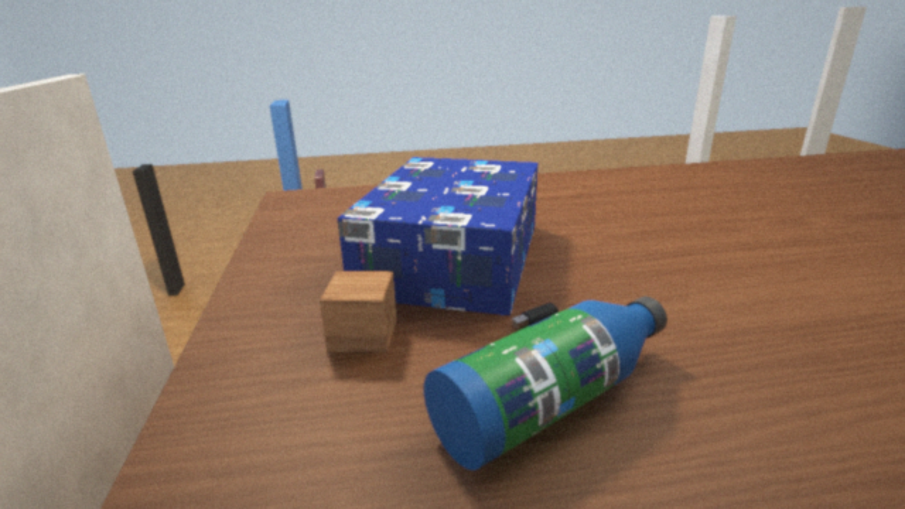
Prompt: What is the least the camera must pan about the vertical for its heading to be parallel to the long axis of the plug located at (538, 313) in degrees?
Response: 58

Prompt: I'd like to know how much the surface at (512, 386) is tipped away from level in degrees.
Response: 41

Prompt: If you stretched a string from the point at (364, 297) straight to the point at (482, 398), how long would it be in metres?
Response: 0.150

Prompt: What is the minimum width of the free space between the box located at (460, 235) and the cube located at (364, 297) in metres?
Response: 0.028

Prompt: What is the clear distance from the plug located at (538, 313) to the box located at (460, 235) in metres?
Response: 0.012

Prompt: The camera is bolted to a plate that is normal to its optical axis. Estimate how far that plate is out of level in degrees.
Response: 65

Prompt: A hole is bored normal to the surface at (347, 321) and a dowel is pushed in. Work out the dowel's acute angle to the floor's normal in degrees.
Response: 90

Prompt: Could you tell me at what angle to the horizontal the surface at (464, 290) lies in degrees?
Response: 90

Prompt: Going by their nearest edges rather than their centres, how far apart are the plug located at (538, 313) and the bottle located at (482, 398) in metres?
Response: 0.047

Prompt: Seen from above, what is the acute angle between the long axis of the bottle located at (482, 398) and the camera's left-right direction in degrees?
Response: 36

